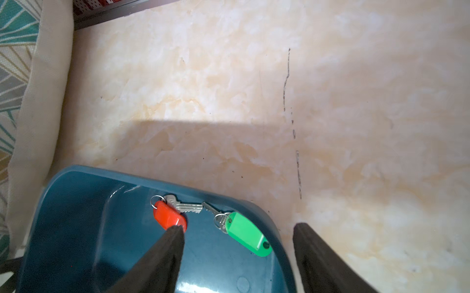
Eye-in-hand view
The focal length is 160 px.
gap fingertips the red-tagged key at 167,216	12 centimeters.
forward reach from fingertips to the green-tagged key at 232,223	5 centimeters.
